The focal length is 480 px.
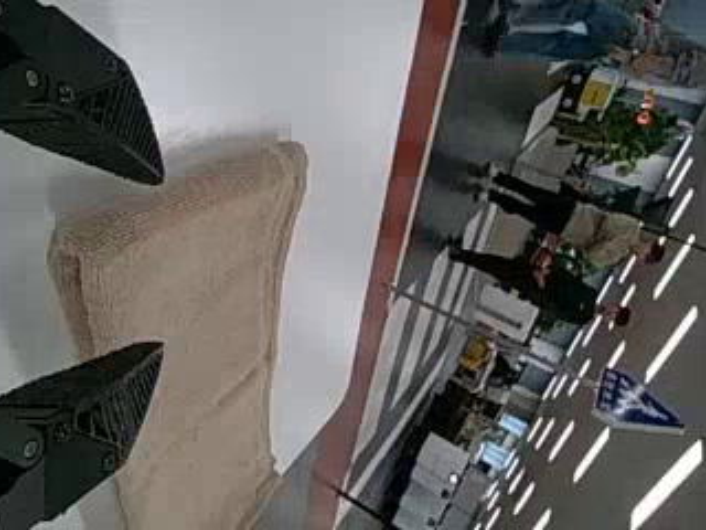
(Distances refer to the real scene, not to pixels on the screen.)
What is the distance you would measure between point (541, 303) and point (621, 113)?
5262 millimetres

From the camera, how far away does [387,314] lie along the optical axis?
4.07 m

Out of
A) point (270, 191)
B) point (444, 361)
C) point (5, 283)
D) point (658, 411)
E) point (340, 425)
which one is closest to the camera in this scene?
point (5, 283)

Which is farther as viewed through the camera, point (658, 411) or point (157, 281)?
point (658, 411)

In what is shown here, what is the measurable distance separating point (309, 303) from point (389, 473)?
8.10 meters

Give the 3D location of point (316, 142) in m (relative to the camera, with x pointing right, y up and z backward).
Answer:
(-0.031, 0.103, -0.400)

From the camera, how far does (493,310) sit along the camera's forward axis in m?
7.71

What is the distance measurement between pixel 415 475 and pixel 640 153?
6716mm

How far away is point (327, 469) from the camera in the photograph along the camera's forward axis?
451.0 centimetres

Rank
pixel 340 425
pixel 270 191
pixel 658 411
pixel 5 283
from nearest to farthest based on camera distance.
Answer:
1. pixel 5 283
2. pixel 270 191
3. pixel 658 411
4. pixel 340 425

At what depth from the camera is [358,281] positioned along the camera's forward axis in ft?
2.01

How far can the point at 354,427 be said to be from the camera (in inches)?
183.84

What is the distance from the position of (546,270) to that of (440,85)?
2588mm

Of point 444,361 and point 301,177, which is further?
point 444,361

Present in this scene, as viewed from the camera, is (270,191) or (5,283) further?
(270,191)

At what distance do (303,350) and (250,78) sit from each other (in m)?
0.34

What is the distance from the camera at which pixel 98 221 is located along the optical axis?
22.4 centimetres

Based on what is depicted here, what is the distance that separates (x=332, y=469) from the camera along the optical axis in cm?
461.2

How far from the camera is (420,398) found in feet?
24.65

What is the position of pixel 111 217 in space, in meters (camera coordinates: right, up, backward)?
(-0.119, 0.023, -0.230)

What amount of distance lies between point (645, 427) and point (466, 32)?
2.64 metres

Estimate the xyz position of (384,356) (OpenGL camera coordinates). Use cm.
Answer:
(30.1, -87.8, -460.0)

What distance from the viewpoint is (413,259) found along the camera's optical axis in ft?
13.55
